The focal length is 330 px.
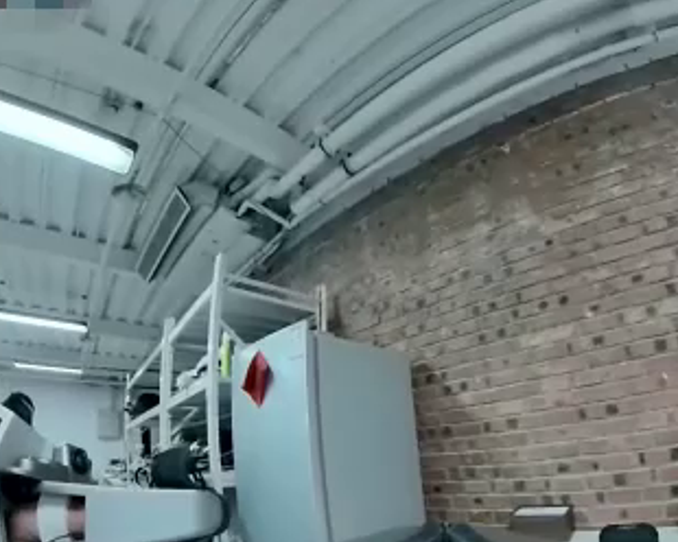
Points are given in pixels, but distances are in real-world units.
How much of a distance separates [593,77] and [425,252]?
1154 millimetres

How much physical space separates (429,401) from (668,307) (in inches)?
38.98

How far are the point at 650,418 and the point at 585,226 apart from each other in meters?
0.73

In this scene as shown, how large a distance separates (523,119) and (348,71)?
919 millimetres

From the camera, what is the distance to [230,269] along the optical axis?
283.8 cm

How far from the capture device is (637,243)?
0.85m

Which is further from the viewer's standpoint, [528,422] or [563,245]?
[563,245]

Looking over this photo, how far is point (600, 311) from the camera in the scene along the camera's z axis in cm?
87.5

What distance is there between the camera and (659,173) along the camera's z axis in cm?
85.7

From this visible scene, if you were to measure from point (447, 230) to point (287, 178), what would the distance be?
36.44 inches

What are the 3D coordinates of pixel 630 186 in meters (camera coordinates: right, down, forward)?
(1.011, -0.385, 0.928)

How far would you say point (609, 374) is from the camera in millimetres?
779

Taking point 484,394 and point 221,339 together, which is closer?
point 484,394

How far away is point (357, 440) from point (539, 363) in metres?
0.70

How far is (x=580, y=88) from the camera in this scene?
122.9 centimetres

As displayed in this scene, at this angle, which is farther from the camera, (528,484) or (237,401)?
(237,401)

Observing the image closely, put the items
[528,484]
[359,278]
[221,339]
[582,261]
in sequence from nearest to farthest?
[528,484], [582,261], [221,339], [359,278]

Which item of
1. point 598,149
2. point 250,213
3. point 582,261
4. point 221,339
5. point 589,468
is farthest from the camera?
point 250,213

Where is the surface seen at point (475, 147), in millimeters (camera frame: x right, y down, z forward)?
(630, -639, 1560)

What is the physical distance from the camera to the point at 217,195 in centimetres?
242.2

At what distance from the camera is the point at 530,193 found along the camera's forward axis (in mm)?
1242

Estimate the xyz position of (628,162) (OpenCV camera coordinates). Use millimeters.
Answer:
(1029, -492, 960)

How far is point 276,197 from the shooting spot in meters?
2.08
